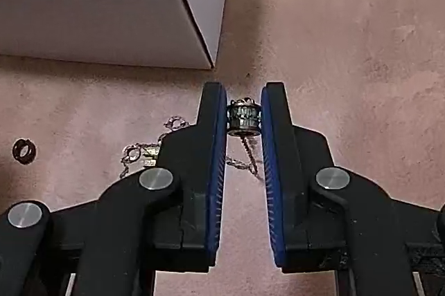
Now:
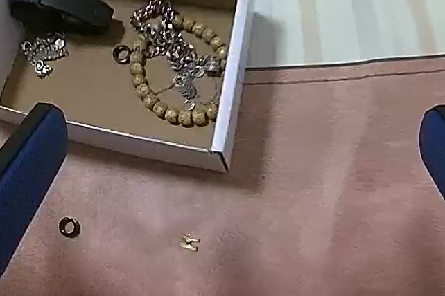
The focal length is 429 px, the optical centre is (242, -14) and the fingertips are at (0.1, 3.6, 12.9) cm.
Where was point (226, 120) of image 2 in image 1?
out of view
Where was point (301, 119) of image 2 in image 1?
[293, 10]
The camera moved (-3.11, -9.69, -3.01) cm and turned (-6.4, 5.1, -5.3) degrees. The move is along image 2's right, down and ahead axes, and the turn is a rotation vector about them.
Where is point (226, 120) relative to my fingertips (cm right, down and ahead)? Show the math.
Match in image 1: out of view, so can't triangulate
Estimated depth ≈ 19.4 cm
Right of the camera ≈ -0.8 cm
Down from the camera ≈ 6.3 cm
Offset = (right, down, depth) - fingertips = (-0.8, 6.3, 19.4) - (0.1, 3.6, 12.9) = (-0.9, 2.7, 6.5) cm
Is that point where the fingertips would close? no
